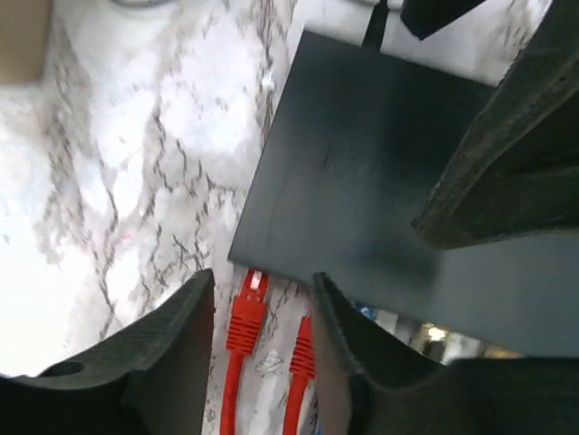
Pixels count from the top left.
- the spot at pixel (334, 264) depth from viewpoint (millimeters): 176
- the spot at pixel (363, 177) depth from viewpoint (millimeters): 181
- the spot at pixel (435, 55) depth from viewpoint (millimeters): 216
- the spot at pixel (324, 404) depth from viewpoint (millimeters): 106
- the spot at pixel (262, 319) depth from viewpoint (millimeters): 181
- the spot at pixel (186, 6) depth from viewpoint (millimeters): 218
